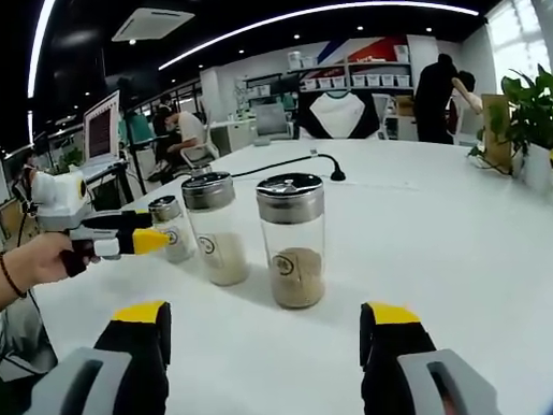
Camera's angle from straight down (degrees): 65°
